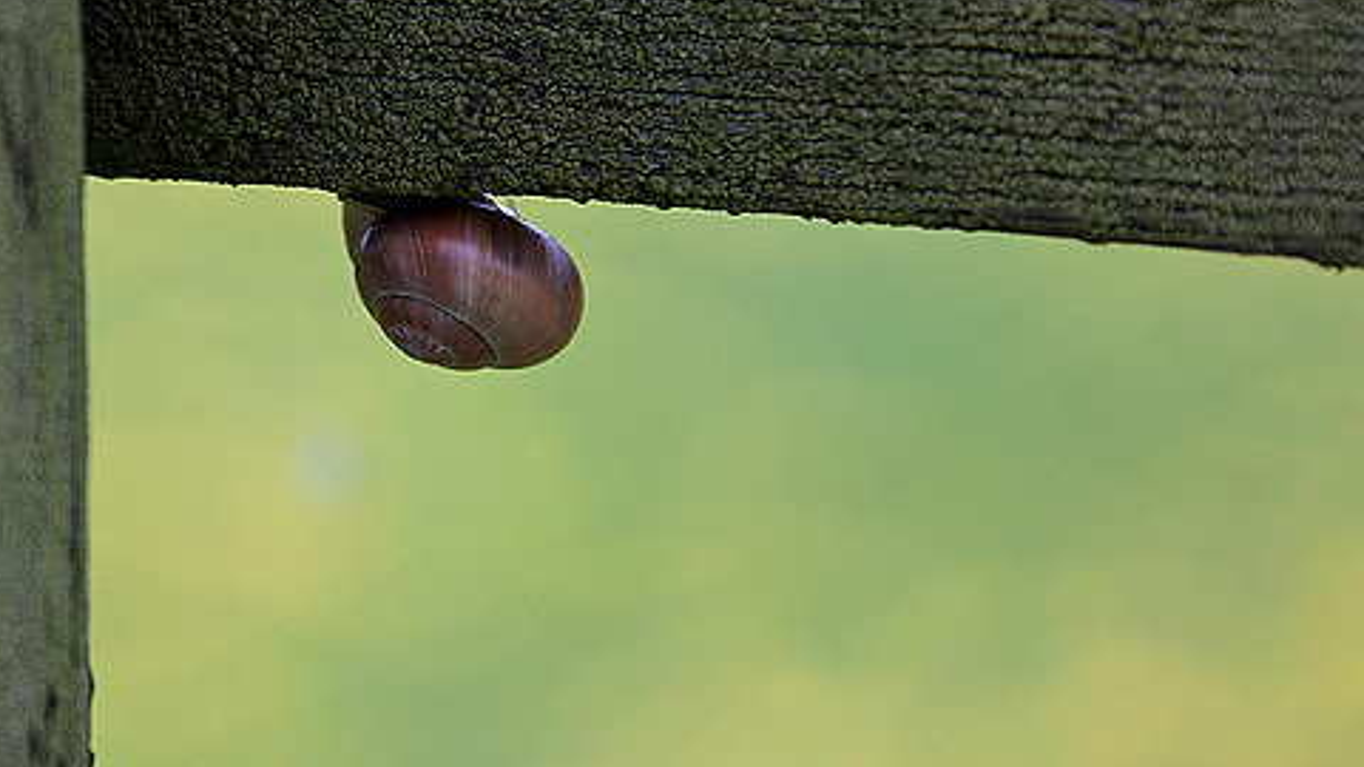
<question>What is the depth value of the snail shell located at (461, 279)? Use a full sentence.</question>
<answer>From the look of it, the snail shell located at (461, 279) is 10.6 inches from the camera.</answer>
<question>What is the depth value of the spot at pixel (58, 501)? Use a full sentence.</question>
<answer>From the look of it, the spot at pixel (58, 501) is 9.1 inches from the camera.</answer>
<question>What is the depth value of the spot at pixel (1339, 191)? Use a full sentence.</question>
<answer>From the look of it, the spot at pixel (1339, 191) is 9.6 inches from the camera.</answer>
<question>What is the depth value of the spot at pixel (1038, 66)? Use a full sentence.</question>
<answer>From the look of it, the spot at pixel (1038, 66) is 9.5 inches from the camera.</answer>
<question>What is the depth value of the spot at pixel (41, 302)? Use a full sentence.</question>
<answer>From the look of it, the spot at pixel (41, 302) is 9.0 inches from the camera.</answer>
